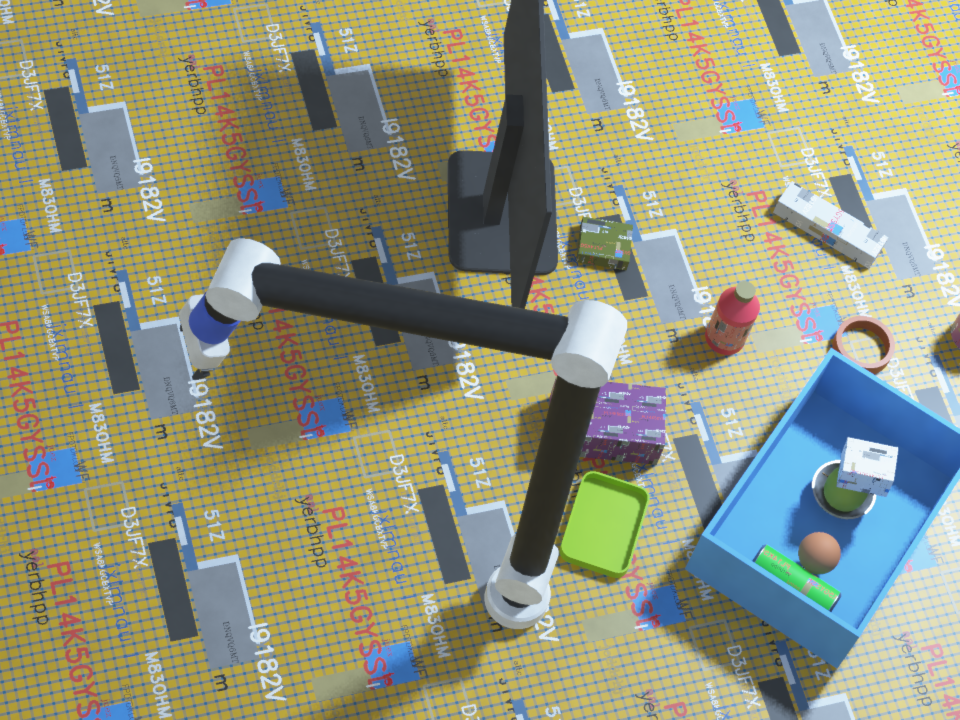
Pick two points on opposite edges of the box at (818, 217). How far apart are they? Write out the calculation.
Physical size ≈ 17.6 cm
Opposite edges: (782, 196), (878, 253)
Size in the image = √((878 − 782)² + (253 − 196)²) = 112 px
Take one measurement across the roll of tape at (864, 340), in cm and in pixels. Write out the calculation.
Physical size ≈ 9.2 cm
Opposite edges: (840, 325), (891, 357)
Size in the image = √((891 − 840)² + (357 − 325)²) = 60 px
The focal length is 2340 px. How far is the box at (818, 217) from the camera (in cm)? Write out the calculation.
Distance = focal length × physical size / size in the image = 2340 × 17.6 / 112 = 367.7 cm
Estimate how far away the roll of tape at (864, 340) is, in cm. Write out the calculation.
Distance = focal length × physical size / size in the image = 2340 × 9.2 / 60 = 358.8 cm
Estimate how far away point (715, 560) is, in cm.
332.5
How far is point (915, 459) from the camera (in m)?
3.531
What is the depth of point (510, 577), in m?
3.201
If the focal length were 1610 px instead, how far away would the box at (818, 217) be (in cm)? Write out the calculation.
Distance = focal length × physical size / size in the image = 1610 × 17.6 / 112 = 253.0 cm
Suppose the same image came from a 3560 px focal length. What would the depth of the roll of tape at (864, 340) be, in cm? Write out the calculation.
Distance = focal length × physical size / size in the image = 3560 × 9.2 / 60 = 545.9 cm
